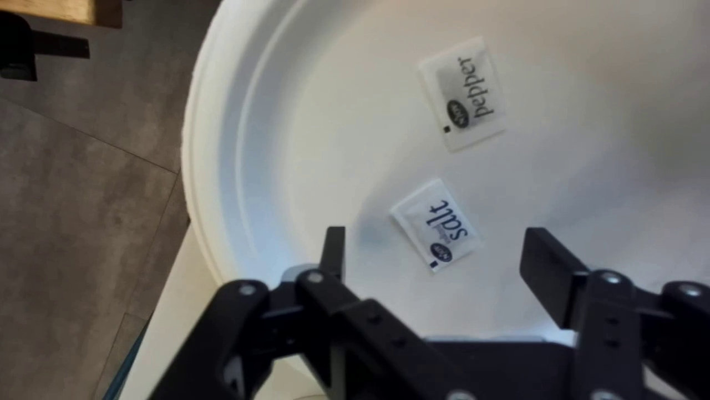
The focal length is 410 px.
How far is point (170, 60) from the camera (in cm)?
95.3
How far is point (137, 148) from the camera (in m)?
1.011
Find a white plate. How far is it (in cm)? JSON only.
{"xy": [314, 143], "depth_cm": 16.6}
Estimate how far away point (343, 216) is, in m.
0.176
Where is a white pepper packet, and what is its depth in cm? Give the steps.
Location: (457, 74)
Opposite edges: (448, 50), (482, 138)
Size in the image = √((482 − 448)² + (138 − 50)²) = 94 px
Real size ≈ 3.8 cm
Distance = focal length × real size ÷ size in the image = 410 × 3.8 ÷ 94 = 16.6 cm
